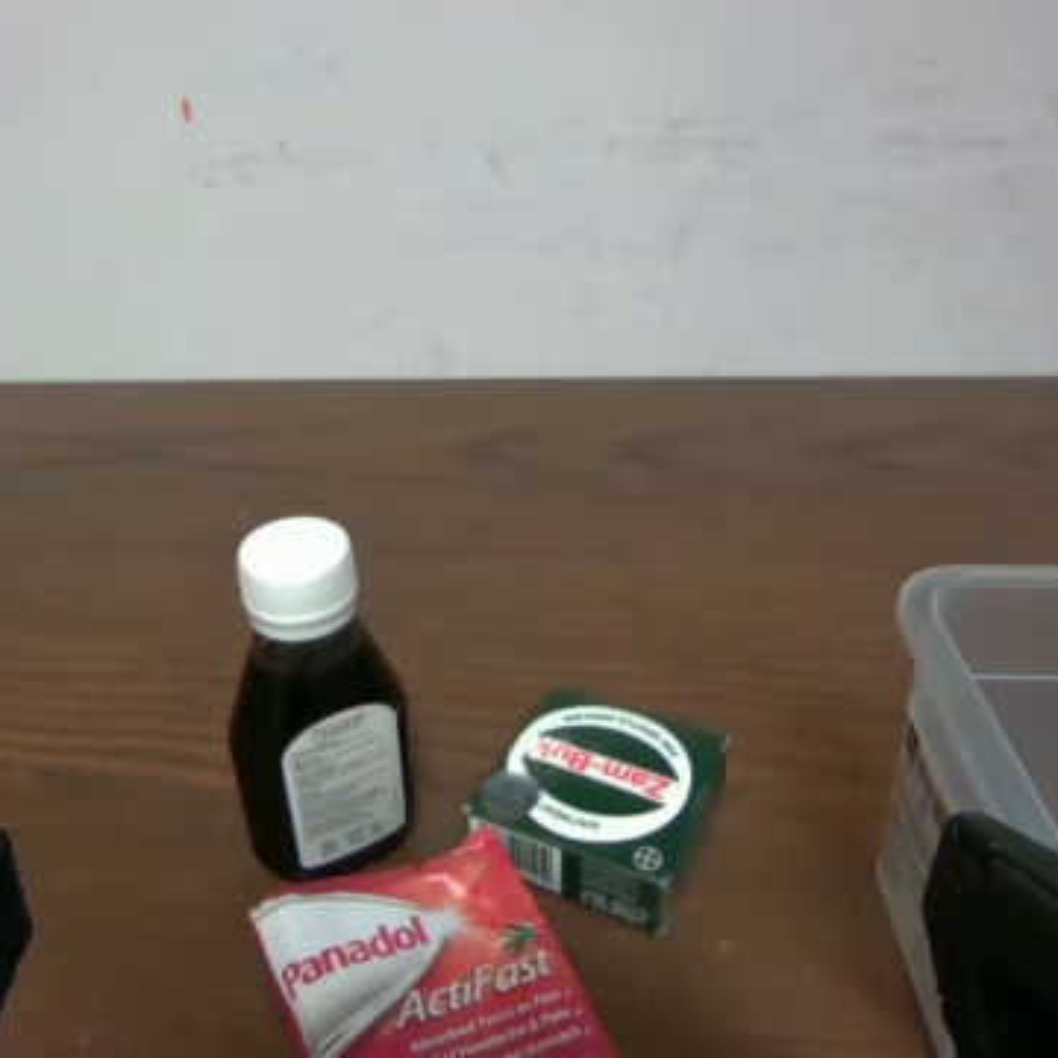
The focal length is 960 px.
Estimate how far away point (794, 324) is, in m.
0.58
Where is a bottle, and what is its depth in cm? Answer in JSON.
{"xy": [315, 724], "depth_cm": 25.7}
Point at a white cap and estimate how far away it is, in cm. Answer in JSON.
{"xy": [298, 571], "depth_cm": 24.3}
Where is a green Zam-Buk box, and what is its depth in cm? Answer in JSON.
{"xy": [598, 797], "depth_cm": 28.3}
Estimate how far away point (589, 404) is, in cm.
57.8
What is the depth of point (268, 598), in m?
0.24
